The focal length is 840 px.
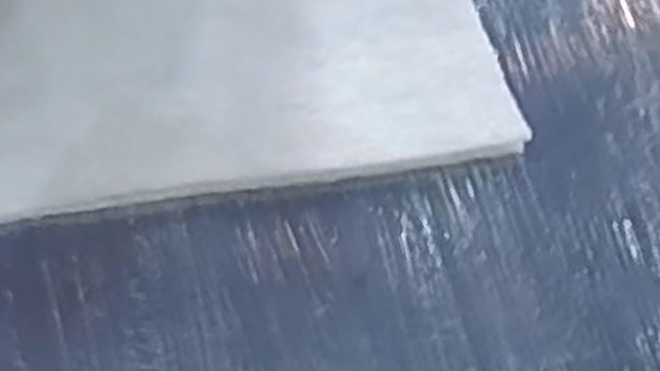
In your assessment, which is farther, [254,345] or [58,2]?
[58,2]

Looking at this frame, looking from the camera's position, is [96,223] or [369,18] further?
[369,18]

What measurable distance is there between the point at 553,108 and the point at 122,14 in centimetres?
47.8

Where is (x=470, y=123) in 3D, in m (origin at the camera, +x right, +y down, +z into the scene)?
(0.139, -0.063, 0.879)

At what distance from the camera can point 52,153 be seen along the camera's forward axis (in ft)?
2.760

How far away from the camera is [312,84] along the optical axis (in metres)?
0.906

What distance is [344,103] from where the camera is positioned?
2.944 feet

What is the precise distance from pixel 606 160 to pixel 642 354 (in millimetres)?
199

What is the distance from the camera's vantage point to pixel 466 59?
2.992 feet

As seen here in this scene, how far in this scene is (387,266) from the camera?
84.1 centimetres

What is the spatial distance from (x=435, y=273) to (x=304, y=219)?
5.38 inches

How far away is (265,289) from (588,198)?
335mm

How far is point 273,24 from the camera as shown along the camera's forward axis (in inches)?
36.85

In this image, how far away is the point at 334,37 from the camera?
931 millimetres

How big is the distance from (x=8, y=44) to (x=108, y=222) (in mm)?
233

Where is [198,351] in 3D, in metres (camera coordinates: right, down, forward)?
(-0.124, 0.156, 0.790)

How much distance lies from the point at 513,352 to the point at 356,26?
37.7 centimetres

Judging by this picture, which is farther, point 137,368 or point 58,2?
point 58,2

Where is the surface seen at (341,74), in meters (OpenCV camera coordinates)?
(0.012, -0.119, 0.912)

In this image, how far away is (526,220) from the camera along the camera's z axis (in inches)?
34.04

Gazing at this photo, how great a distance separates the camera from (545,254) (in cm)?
85.1
